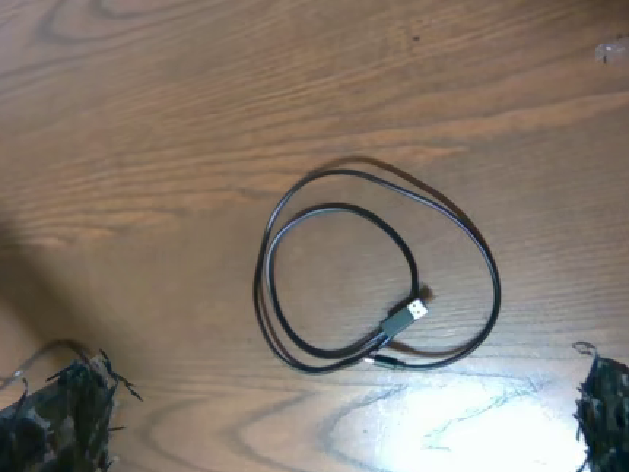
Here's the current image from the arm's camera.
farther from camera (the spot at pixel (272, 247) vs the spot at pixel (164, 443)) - the spot at pixel (164, 443)
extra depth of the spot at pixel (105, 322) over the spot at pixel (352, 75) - 12.5 centimeters
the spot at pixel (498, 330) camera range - 35.4 centimeters
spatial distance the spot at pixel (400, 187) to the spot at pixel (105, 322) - 35.5 centimeters
